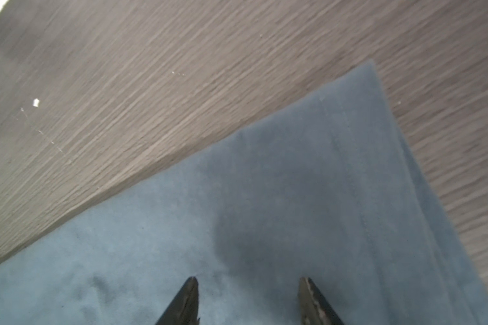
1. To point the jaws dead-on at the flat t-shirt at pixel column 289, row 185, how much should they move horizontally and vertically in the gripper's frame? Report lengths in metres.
right by 0.021 m / up by 0.028 m
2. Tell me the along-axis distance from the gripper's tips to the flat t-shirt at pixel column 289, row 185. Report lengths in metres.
0.032 m
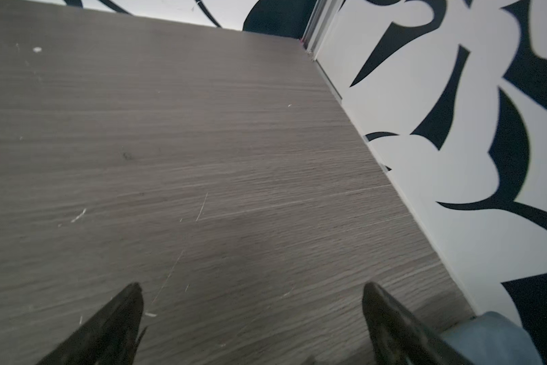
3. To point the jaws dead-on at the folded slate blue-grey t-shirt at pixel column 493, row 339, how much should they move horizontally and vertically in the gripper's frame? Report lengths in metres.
right by 0.181 m / down by 0.099 m
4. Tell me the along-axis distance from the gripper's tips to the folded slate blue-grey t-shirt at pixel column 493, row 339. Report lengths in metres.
0.034 m
